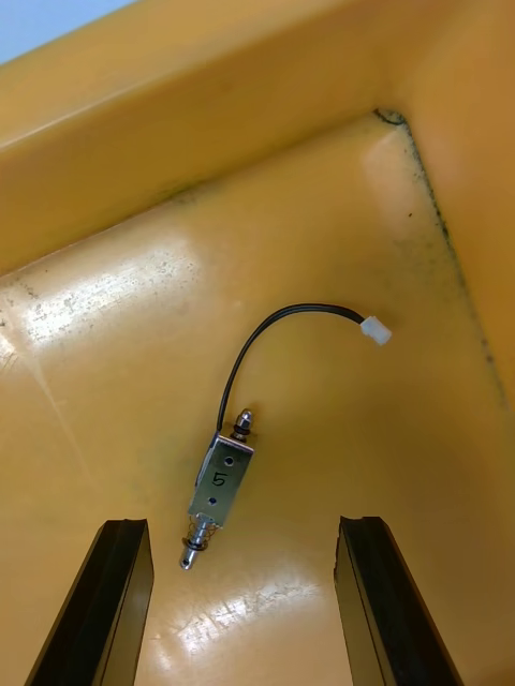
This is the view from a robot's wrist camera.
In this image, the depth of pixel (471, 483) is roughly 16 cm.
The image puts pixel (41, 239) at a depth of 13 cm.
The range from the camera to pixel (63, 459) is 16 cm.
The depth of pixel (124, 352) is 15 cm.
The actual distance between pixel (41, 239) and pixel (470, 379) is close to 15 cm.
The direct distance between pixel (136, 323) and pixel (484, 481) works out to 14 cm.
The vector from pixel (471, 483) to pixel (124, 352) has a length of 14 cm.
